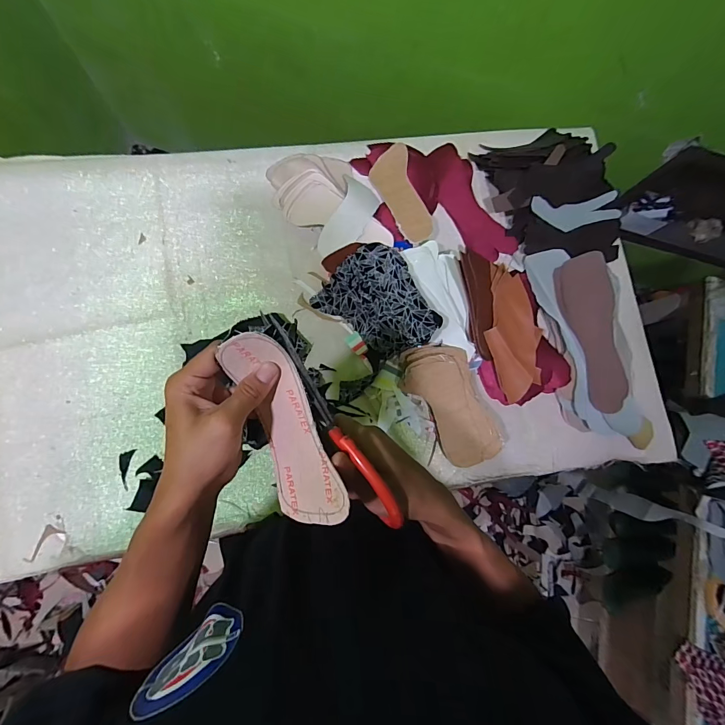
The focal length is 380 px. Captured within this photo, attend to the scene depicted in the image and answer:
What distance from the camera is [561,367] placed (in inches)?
24.37

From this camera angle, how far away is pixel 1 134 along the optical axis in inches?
34.16

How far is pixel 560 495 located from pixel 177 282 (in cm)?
134.6

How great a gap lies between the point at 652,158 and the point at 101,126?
4.920 feet

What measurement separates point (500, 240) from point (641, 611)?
110.5cm

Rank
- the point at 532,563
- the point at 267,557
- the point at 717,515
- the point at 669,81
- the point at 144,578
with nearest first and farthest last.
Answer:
the point at 144,578
the point at 267,557
the point at 717,515
the point at 669,81
the point at 532,563

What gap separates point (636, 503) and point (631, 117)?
89.7 cm

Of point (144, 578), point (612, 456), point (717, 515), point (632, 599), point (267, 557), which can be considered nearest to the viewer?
point (144, 578)

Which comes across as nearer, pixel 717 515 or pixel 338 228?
pixel 338 228

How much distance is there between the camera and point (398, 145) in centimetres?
62.2

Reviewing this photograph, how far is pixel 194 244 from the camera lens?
1.969 ft

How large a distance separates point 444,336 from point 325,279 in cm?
20.8

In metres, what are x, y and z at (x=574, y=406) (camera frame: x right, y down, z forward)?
(0.341, 0.071, 0.611)

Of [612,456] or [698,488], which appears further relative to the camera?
[698,488]

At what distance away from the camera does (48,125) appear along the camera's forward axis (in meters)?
0.971

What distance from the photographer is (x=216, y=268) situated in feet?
1.966

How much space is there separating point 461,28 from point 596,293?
2.058 ft

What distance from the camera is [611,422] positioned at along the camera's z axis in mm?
596

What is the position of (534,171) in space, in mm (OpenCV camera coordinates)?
(275, -305, 606)

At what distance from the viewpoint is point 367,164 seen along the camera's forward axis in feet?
2.113

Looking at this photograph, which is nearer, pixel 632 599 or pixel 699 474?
pixel 699 474

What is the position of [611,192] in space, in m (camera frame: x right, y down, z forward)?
(0.406, -0.277, 0.619)

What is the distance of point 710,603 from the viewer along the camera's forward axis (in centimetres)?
70.8
